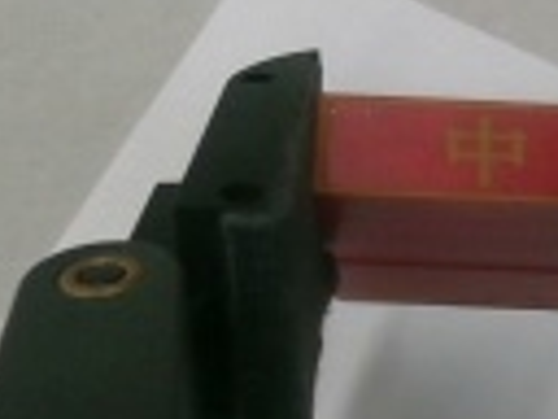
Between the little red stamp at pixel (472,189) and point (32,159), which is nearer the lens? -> little red stamp at pixel (472,189)
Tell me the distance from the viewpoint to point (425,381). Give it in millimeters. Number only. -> 151
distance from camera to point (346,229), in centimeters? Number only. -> 11
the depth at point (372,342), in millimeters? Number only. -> 154
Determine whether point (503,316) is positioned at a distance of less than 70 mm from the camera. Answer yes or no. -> no
